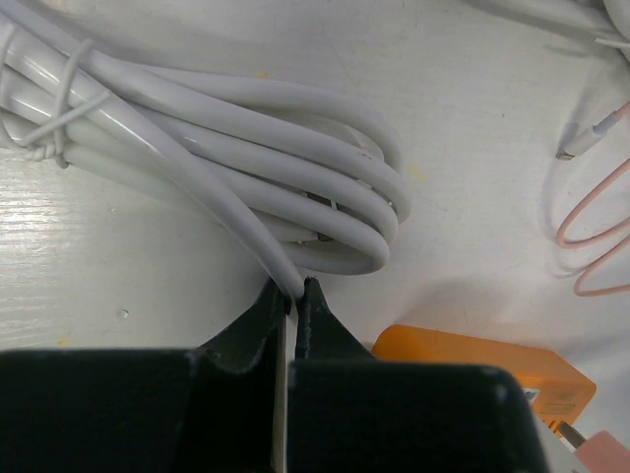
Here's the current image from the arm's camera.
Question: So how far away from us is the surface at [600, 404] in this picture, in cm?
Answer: around 33.0 centimetres

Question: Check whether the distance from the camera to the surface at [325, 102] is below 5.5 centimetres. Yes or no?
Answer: no

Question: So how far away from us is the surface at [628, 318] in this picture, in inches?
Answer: around 11.1 inches

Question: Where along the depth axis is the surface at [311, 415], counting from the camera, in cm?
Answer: around 3.1 centimetres

